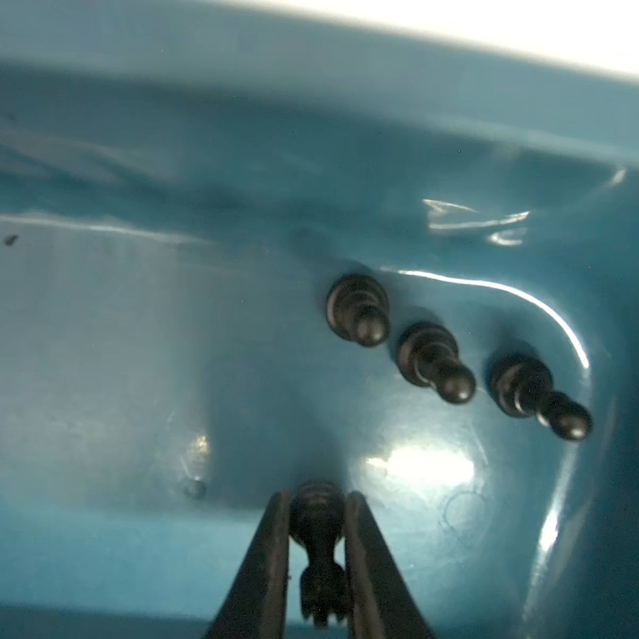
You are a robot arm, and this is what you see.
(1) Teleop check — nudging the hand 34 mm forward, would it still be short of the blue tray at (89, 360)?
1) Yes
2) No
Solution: 2)
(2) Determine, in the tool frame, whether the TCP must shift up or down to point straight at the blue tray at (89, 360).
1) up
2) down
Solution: 1)
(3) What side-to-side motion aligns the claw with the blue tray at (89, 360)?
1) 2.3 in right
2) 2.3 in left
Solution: 2)
